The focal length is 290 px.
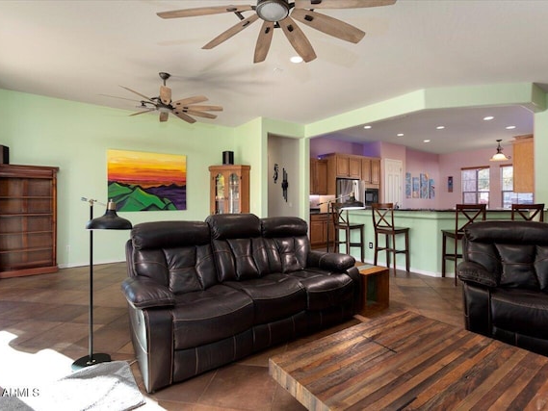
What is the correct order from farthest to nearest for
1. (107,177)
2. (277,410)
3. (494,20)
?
(107,177) > (494,20) > (277,410)

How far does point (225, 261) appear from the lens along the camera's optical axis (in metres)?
2.74

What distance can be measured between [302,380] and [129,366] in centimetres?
141

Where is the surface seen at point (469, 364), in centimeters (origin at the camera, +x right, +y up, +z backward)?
(96, -78, -139)

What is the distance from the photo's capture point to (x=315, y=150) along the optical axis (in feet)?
24.2

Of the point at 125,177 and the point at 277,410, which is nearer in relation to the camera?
the point at 277,410

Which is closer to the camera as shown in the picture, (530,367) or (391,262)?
(530,367)

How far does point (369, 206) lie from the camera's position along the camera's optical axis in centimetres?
677

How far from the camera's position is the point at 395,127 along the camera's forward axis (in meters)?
6.23

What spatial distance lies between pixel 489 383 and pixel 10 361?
3.02m

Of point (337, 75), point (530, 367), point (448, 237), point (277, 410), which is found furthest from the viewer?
point (448, 237)

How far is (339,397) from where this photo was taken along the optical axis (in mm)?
1182

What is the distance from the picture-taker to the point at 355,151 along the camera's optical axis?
8113 mm

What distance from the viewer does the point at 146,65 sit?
136 inches

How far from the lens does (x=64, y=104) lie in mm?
4775

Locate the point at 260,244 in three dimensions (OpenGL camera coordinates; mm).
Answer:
(-138, -415, -3022)

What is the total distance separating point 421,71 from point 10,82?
552cm

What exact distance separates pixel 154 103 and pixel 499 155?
7.58 m

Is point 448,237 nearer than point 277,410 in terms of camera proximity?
No

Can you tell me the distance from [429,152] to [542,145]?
18.0 ft

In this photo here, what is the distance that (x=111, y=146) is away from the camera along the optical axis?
515 cm

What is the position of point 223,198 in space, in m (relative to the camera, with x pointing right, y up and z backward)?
(-1.03, 0.14, -5.97)

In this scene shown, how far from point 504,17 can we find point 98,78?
453 cm
